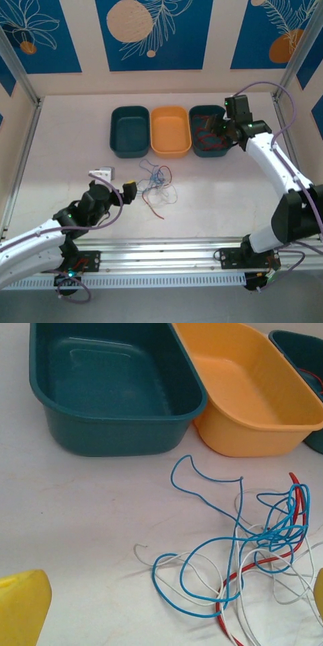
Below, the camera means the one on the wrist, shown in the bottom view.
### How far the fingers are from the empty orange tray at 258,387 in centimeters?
40.5 centimeters.

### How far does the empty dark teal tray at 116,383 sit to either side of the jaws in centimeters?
Left: 8.3 centimeters.

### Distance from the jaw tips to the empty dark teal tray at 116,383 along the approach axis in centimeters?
29.7 centimeters.

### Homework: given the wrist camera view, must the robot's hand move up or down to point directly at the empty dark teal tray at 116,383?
Up.

